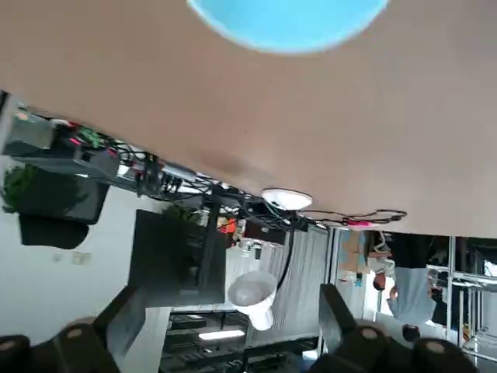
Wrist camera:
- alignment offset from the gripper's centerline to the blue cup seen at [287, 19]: Right by 3.5cm / up by 16.8cm.
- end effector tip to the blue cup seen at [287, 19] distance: 19.3cm.
